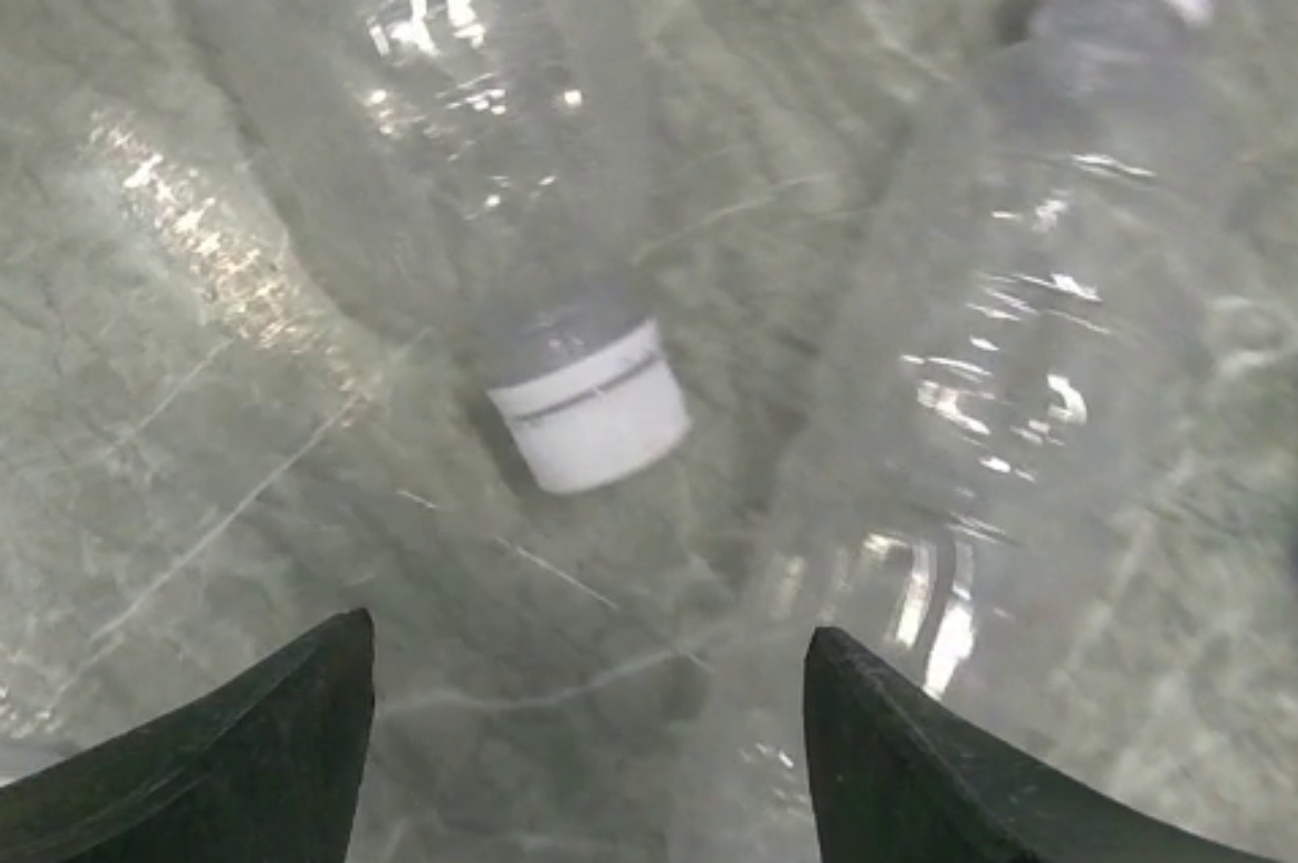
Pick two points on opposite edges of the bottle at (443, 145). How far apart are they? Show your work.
Physical size ≈ 7.5 cm
Edges: (285, 206), (640, 69)
Apparent size = √((640 − 285)² + (206 − 69)²) = 381 px
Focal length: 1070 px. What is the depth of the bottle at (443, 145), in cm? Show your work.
Distance = focal length × physical size ÷ apparent size = 1070 × 7.5 ÷ 381 = 21.1 cm
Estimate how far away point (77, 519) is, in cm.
18.6
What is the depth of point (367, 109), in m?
0.196
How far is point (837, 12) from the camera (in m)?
0.226
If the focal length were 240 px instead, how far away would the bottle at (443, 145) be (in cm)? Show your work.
Distance = focal length × physical size ÷ apparent size = 240 × 7.5 ÷ 381 = 4.7 cm
